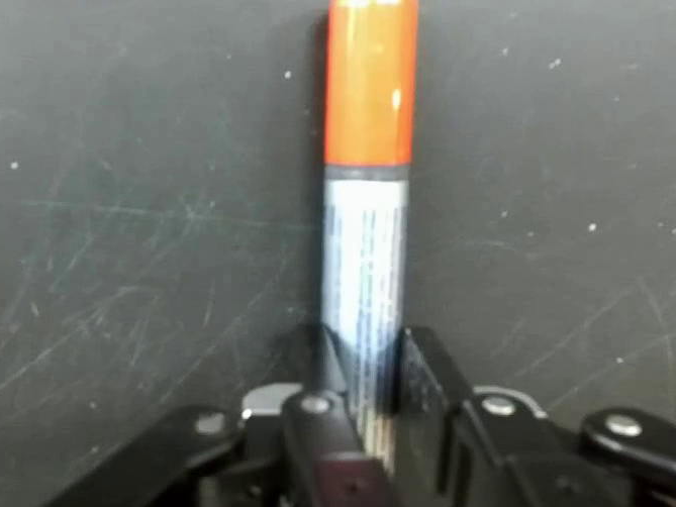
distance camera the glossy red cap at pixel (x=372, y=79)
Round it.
16 cm or so.
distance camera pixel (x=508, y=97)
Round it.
18 cm or so.
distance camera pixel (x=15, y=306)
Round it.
17 cm or so.
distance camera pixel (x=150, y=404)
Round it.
18 cm or so.
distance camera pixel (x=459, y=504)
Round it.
14 cm or so.
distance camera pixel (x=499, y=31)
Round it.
18 cm or so.
